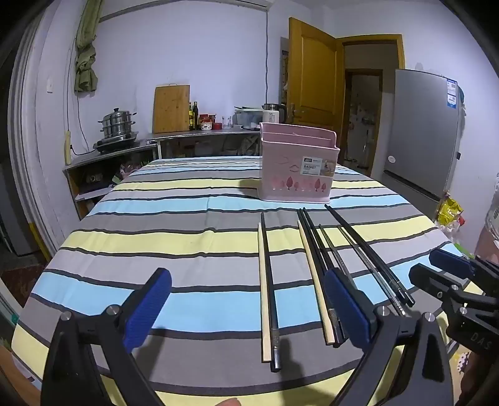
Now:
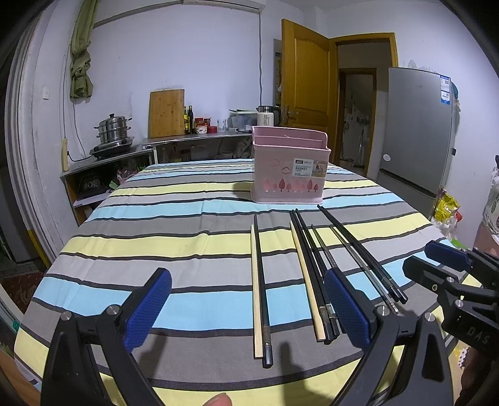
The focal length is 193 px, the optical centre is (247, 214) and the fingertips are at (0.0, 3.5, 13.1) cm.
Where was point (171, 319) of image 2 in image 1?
[175, 319]
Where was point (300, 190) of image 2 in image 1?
[307, 189]
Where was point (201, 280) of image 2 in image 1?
[206, 279]
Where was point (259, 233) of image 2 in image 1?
[266, 231]
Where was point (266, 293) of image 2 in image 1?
[274, 293]
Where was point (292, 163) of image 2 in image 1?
[300, 161]
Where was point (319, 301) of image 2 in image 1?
[328, 303]
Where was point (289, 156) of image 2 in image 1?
[298, 154]
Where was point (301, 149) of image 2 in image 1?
[310, 147]
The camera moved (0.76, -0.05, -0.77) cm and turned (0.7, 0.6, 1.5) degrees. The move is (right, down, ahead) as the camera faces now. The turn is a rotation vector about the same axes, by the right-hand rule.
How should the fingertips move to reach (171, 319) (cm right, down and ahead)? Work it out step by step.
Match in image 1: (175, 319)
Lens distortion: too large to triangulate
Depth by eye ~ 15.2 cm
Right of the camera ~ -7.1 cm
Down from the camera ~ 9.8 cm
Offset = (right, down, depth) - fingertips = (-7.1, 9.8, 15.2) - (0.0, 3.5, 13.1) = (-7.1, 6.3, 2.1) cm
If I closed now, would that point be between the fingertips? no
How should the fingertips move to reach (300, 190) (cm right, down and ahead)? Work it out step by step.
Match in image 1: (307, 189)
Lens distortion: small
Corrected for the turn = (307, 189) rotated by (-0.7, -0.6, -1.5) degrees = (304, 190)
Shift in x = 304 - 300 = 4 px, too small to triangulate
Depth by eye ~ 35.8 cm
Right of the camera ~ 10.2 cm
Down from the camera ~ -4.6 cm
Offset = (right, down, depth) - fingertips = (10.2, -4.6, 35.8) - (0.0, 3.5, 13.1) = (10.2, -8.1, 22.7) cm
If I closed now, would that point be between the fingertips? no
